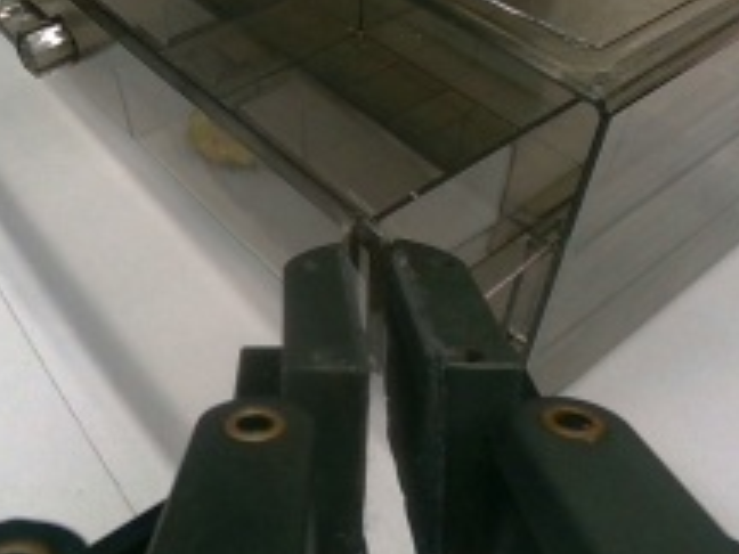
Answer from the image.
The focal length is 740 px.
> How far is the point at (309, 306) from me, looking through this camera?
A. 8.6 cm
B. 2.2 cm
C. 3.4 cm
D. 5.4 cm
A. 8.6 cm
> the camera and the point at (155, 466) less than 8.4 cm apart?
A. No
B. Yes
A. No
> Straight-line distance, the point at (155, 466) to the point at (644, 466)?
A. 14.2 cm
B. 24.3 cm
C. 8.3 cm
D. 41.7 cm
A. 14.2 cm
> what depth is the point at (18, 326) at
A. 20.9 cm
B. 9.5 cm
A. 20.9 cm
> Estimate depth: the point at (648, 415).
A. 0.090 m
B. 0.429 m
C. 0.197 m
C. 0.197 m
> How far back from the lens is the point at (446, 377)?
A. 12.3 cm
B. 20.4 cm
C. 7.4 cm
C. 7.4 cm
